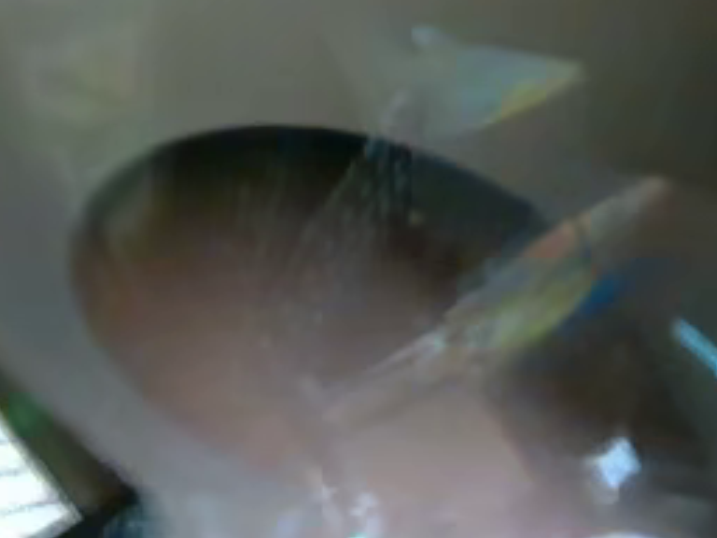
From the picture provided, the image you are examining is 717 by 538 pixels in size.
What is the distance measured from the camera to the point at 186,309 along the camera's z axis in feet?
0.57

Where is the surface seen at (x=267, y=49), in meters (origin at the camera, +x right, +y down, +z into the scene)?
(-0.015, -0.039, 0.163)

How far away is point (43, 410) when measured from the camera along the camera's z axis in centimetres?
17.4

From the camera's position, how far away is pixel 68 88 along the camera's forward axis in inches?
5.89

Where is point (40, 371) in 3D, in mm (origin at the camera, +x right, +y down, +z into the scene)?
(-54, 17, 169)

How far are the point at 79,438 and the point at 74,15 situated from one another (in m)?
0.08

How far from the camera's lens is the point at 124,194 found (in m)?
0.16

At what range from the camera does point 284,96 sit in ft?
0.55

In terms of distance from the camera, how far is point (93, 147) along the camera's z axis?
0.15m

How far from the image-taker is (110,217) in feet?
0.53

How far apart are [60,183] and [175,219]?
0.066ft

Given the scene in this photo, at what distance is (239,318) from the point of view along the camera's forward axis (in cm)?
17.9

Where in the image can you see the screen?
(449, 225)

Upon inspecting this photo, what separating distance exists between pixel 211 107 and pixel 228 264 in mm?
30
